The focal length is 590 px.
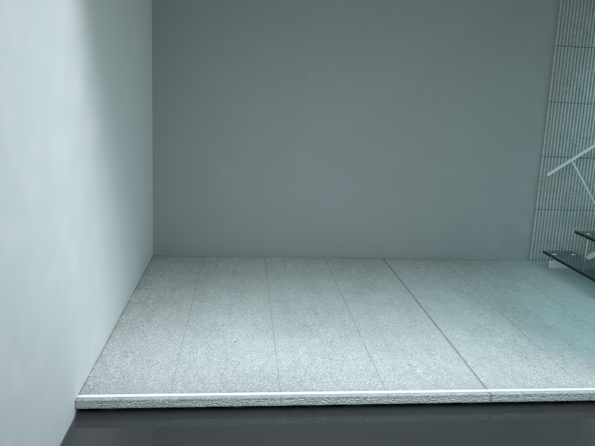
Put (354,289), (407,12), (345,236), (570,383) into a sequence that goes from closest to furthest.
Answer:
(570,383)
(354,289)
(407,12)
(345,236)

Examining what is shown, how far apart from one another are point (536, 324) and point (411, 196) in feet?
4.60

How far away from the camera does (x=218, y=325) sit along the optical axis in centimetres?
311

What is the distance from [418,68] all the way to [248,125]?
50.1 inches

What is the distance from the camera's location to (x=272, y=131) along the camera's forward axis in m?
4.16

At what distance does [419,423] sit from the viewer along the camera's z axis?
2375 mm

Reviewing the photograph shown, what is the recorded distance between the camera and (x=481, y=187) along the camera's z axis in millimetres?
4389

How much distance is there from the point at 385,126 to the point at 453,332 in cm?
169

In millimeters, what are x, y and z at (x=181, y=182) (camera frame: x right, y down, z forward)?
(-819, -288, 4184)

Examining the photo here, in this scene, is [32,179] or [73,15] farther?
[73,15]

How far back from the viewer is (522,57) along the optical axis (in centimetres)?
419

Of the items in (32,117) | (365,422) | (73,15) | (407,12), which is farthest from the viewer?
(407,12)

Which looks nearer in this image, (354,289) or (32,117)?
(32,117)

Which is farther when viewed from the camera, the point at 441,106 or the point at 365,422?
the point at 441,106

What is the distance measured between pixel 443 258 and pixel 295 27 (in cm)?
203

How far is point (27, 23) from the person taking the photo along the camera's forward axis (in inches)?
67.0

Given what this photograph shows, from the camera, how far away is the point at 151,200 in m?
4.15

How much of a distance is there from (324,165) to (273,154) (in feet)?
1.24

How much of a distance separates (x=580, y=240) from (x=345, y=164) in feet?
6.42

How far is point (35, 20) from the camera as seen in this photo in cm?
176

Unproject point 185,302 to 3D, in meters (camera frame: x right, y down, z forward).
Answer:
(-0.64, 0.45, 3.40)

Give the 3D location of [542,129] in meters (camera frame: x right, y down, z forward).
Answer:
(1.82, -0.69, 4.33)

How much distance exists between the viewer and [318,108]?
13.6ft
